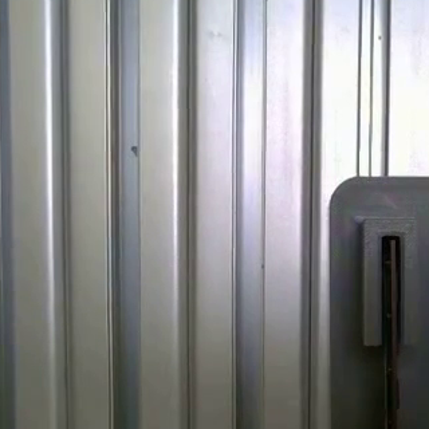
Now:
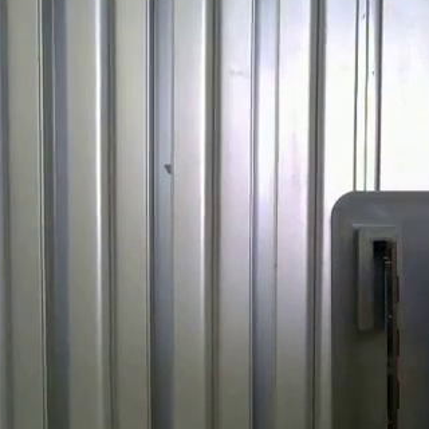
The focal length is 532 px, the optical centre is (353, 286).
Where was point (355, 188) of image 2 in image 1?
[359, 172]
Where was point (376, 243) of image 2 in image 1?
[384, 239]
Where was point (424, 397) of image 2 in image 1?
out of view
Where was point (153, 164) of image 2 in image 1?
[116, 144]
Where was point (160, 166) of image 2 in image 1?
[124, 147]
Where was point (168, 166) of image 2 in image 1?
[134, 148]
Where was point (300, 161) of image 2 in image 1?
[293, 141]
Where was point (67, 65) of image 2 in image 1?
[14, 24]
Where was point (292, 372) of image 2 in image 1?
[283, 393]
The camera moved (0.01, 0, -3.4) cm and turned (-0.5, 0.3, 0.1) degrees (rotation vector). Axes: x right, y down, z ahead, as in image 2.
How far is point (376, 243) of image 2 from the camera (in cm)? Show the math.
Same point in image 1: (384, 239)
Lens distortion: small
With the camera's turn undone = (384, 239) rotated by (0.5, -0.3, -0.1) degrees = (381, 234)
Parallax in y = 234 - 243 = -9 px, too small to triangulate
Estimated depth ~ 18.8 cm
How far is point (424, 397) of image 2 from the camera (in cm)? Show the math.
Same point in image 1: out of view, so can't triangulate
Estimated depth ~ 20.1 cm
